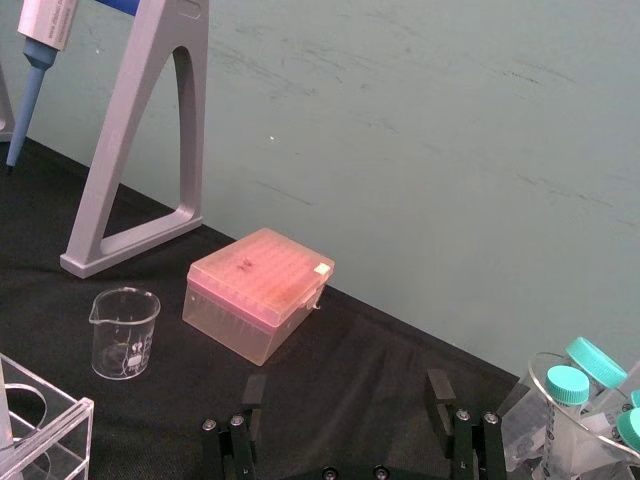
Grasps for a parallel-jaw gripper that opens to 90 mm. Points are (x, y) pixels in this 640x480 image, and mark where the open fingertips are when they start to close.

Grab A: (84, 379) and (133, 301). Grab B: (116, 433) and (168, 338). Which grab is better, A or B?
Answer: A

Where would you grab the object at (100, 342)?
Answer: [[69, 337], [171, 338]]

